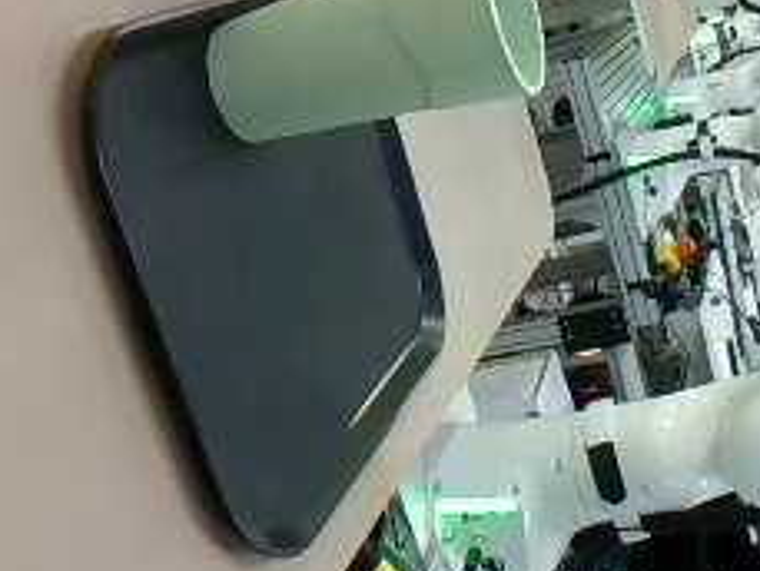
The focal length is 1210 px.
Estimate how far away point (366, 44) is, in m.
0.56
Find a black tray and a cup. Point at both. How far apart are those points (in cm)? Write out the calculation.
Black tray: pixel (280, 277), depth ~ 63.2 cm
Cup: pixel (436, 28), depth ~ 54.9 cm
Gap across the image ~ 14.6 cm
Depth gap = 63.2 - 54.9 = 8.3 cm
Total distance = sqrt(gap across the image**2 + depth gap**2) = sqrt(14.6**2 + 8.3**2) = 16.8 cm
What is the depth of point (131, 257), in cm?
48.9
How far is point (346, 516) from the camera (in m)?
0.65
